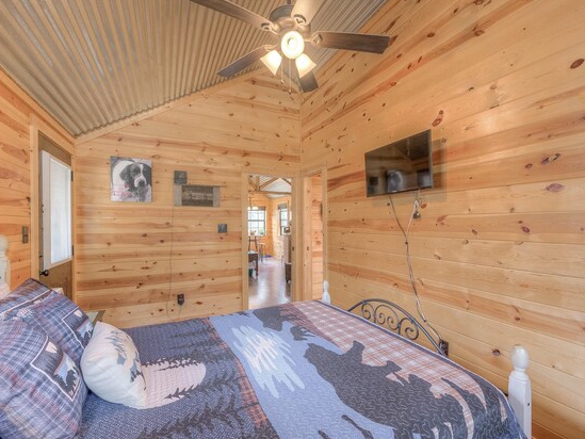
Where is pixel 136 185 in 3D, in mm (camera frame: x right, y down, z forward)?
(-1894, -410, 3417)

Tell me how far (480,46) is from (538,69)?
19.0 inches

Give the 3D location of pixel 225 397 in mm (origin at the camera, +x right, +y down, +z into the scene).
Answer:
(-274, 730, 1139)

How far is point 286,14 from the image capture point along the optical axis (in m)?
1.75

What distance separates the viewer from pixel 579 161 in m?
1.47

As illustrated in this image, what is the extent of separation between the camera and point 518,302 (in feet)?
5.70

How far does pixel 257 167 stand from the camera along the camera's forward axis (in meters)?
4.04

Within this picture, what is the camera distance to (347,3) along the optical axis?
2.79 meters

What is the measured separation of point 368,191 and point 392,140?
1.76 feet

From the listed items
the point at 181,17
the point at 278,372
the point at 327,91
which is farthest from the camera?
the point at 327,91

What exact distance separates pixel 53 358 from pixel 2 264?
1048mm

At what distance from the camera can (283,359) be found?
145 centimetres

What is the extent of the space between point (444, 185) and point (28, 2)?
2.77m

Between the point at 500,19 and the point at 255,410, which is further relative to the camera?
the point at 500,19

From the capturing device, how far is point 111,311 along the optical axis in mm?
3330

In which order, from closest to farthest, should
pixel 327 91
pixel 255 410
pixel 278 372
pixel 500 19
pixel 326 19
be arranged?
1. pixel 255 410
2. pixel 278 372
3. pixel 500 19
4. pixel 326 19
5. pixel 327 91

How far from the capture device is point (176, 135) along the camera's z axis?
3609 mm

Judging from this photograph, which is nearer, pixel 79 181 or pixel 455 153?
pixel 455 153

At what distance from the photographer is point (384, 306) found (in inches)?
109

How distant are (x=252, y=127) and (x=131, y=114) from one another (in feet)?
4.91

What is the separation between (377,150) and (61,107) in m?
2.93

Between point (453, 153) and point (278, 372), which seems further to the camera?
point (453, 153)

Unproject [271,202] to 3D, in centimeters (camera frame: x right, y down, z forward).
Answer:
(-88, -69, 1161)
